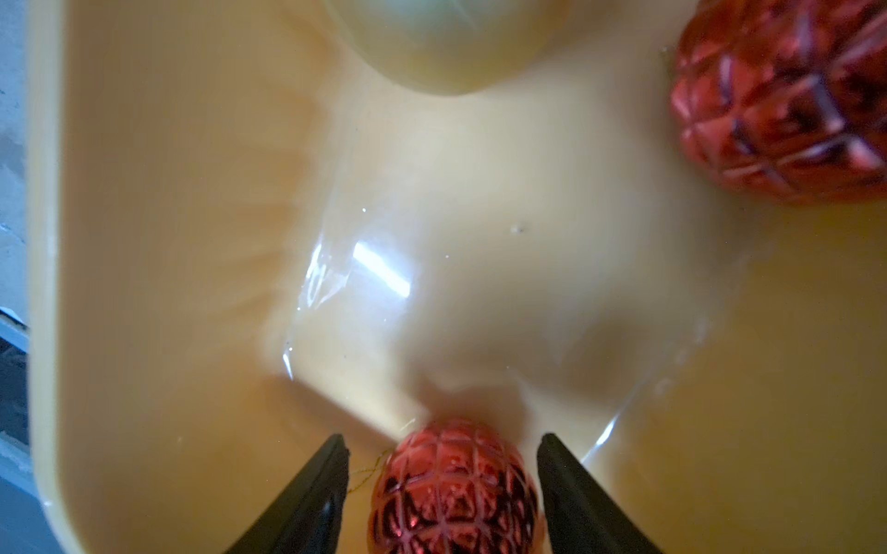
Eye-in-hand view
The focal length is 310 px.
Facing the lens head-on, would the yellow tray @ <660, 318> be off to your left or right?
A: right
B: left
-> B: left
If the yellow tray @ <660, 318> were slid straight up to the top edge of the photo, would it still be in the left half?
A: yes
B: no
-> B: no
